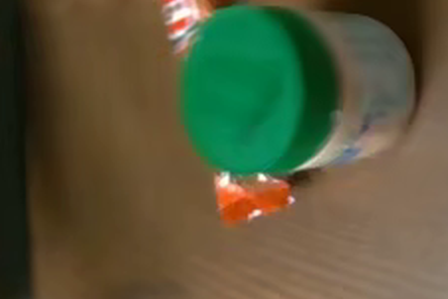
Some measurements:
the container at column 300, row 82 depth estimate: 0.228 metres.
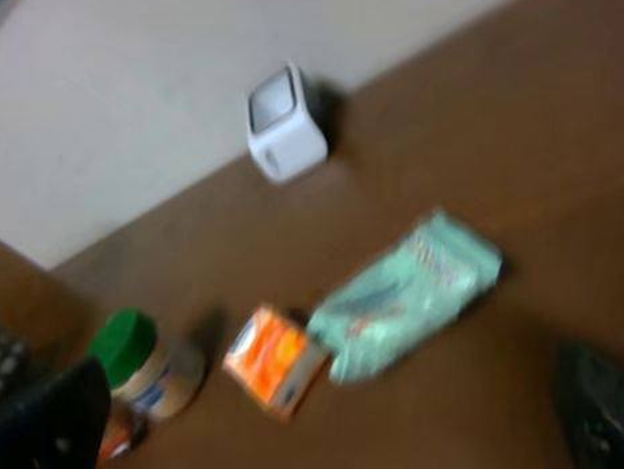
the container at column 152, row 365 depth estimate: 0.354 metres.
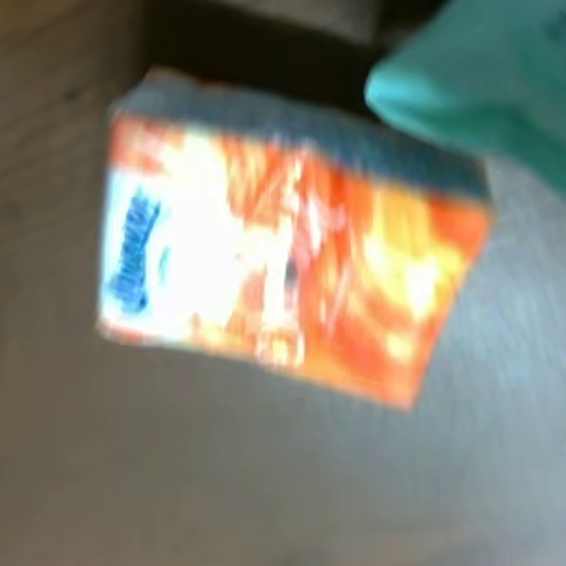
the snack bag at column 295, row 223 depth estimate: 0.108 metres.
